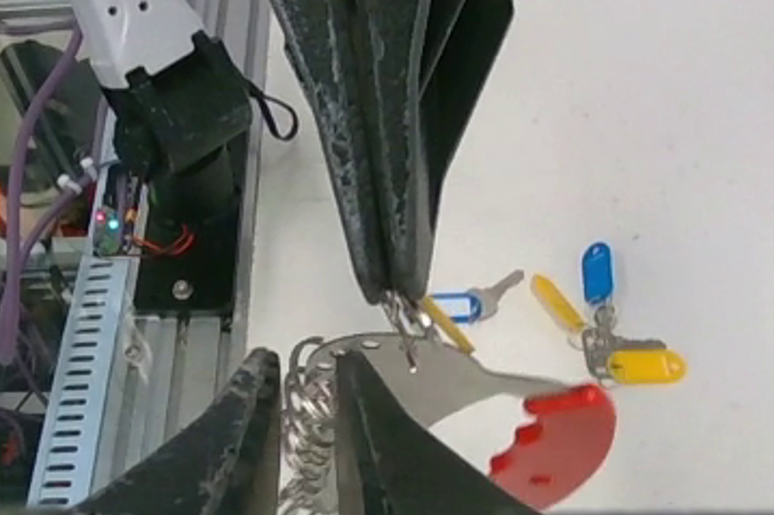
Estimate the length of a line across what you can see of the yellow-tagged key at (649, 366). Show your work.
Physical size ~ 4.7 cm
Opposite edges: (609, 366), (684, 366)
Size in pixels = 684 - 609 = 75 px
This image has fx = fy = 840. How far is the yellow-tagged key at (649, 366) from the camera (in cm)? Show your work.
Distance from the camera = focal length * physical size / size in pixels = 840 * 4.7 / 75 = 52.6 cm
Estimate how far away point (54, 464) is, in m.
0.52
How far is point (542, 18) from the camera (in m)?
0.73
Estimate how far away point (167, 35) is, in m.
0.50
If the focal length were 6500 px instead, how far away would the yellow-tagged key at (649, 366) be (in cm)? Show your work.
Distance from the camera = focal length * physical size / size in pixels = 6500 * 4.7 / 75 = 407.3 cm
